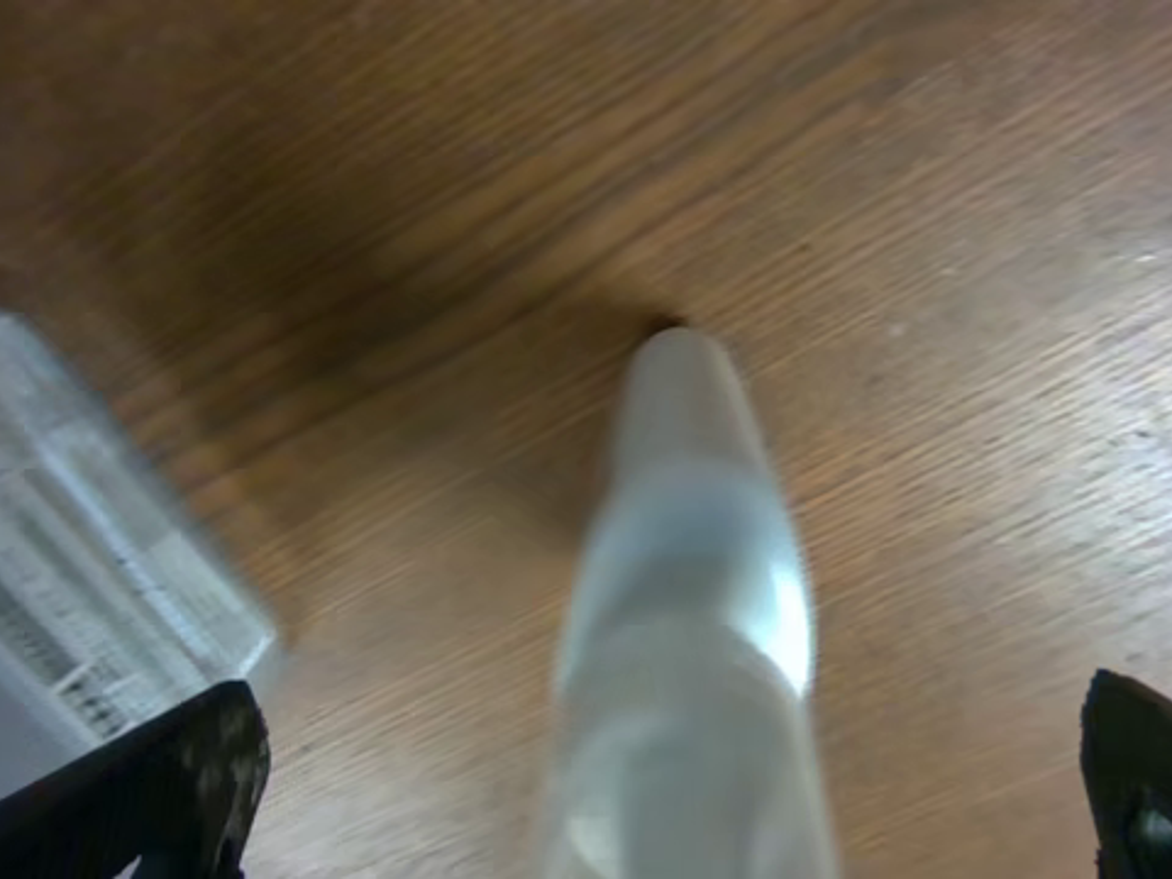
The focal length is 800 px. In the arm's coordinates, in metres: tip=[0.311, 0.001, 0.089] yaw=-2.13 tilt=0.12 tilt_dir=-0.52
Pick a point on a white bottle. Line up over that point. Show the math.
White bottle: at (684, 794)
Going straight down, the gripper lands at: (640, 727)
Offset right in the image ≈ 0.004 m
Offset up in the image ≈ 0.006 m (measured parallel to the ground, though from here the point appears below the landing spot)
Image right, in the arm's axes = (cos(yaw), sin(yaw)) = (cos(-2.13), sin(-2.13)) = (-0.531, -0.848)
Image up, in the arm's axes = (-sin(yaw), cos(yaw)) = (0.848, -0.531)
Move = offset right · image right + offset up · image up = 0.004 · (-0.531, -0.848) + 0.006 · (0.848, -0.531) = (0.003, -0.007) m
Goal = tip + move = (0.311, 0.001) + (0.003, -0.007) = (0.314, -0.006) m
Length of the move = √(0.003² + (-0.007)²) = 0.008 m
Lined up to begin with (within 0.02 m)? 0.008 < 0.02, so yes
